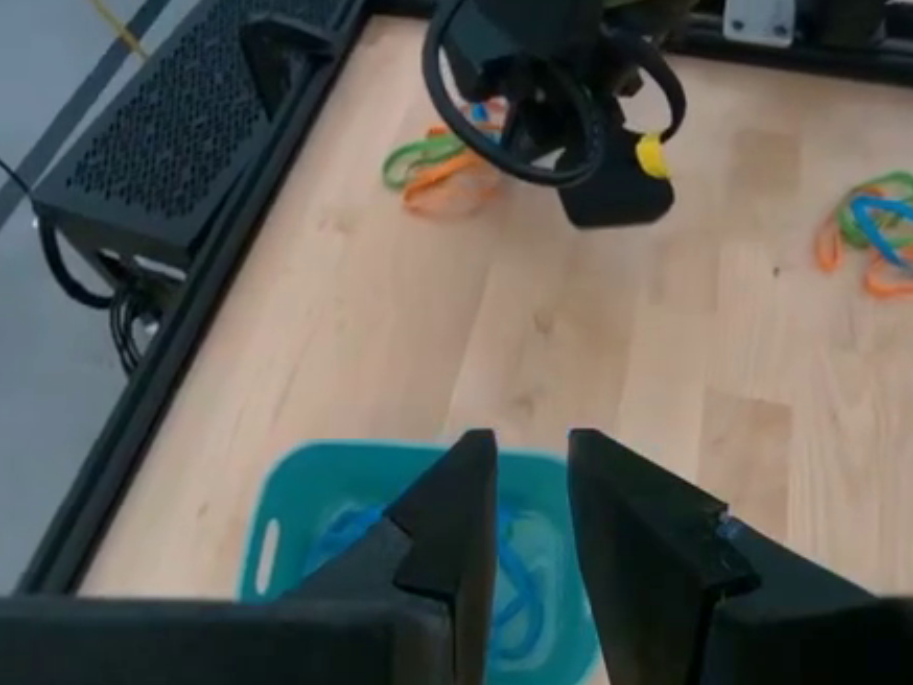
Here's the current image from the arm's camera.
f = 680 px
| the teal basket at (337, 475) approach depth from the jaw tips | 20 centimeters |
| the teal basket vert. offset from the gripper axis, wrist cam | Down 12 centimeters |
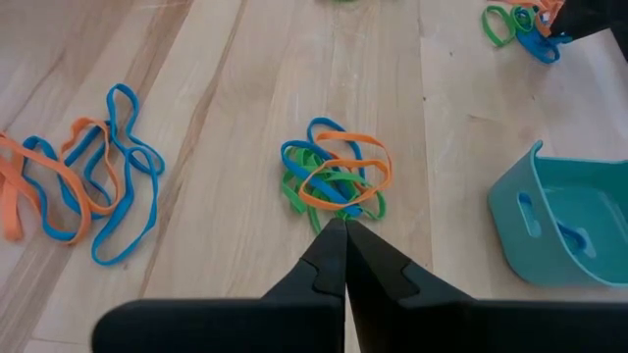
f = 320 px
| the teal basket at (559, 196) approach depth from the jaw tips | 16 centimeters |
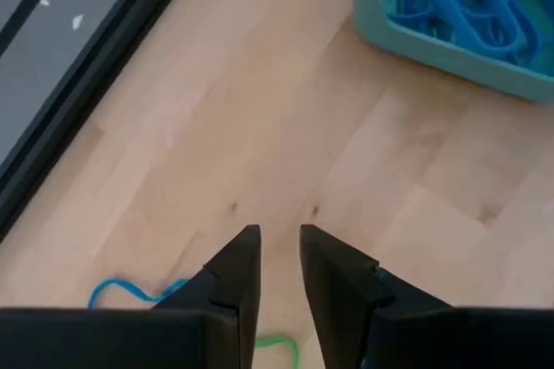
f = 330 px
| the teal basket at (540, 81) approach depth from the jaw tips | 7 centimeters |
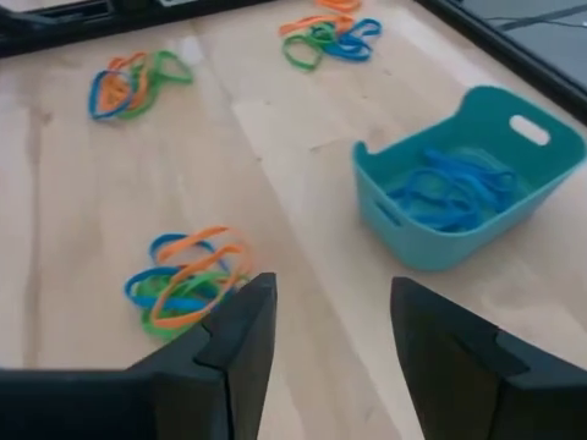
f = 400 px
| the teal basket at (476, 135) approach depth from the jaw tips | 25 centimeters |
